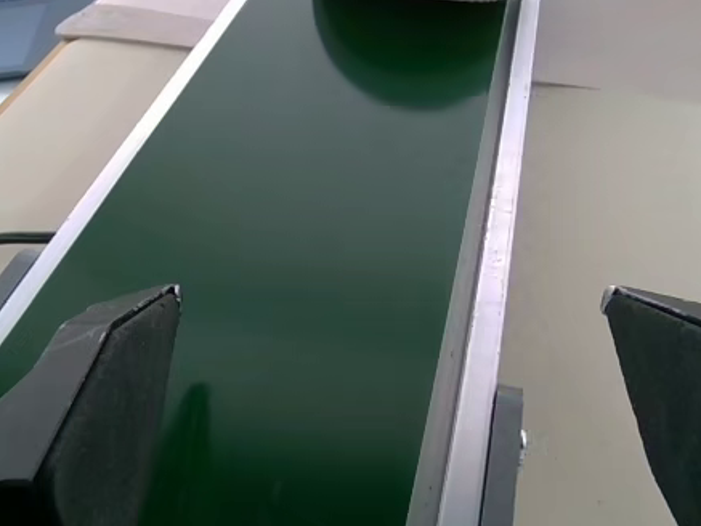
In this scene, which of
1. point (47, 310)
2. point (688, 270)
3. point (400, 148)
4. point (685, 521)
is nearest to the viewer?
point (685, 521)

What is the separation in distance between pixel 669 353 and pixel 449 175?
0.070 m

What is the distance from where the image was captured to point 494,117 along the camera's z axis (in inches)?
6.32

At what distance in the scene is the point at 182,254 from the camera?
0.135m

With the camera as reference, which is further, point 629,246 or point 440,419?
point 629,246

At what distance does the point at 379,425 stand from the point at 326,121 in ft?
0.279

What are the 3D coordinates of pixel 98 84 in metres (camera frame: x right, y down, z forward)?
(-0.114, -0.081, 0.284)

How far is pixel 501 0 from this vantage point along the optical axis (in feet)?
0.653

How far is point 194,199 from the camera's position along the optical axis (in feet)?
0.476

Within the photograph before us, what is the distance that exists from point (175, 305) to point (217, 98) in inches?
3.42

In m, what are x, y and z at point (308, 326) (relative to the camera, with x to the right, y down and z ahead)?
(-0.008, 0.012, 0.120)

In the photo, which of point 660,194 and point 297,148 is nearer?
point 297,148

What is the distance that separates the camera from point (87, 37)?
12.26 inches

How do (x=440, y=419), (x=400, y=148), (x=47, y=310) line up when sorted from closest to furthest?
(x=440, y=419), (x=47, y=310), (x=400, y=148)

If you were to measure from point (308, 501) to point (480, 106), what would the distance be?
10.9 cm

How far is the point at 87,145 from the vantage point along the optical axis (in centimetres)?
25.5

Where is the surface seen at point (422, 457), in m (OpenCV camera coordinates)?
(0.012, 0.032, 0.103)

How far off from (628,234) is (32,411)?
7.99 inches

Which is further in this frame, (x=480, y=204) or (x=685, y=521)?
(x=480, y=204)

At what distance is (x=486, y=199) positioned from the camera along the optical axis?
13.9 centimetres

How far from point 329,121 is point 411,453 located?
0.297 ft

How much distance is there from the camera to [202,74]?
0.598ft

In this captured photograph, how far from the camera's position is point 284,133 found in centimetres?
15.9
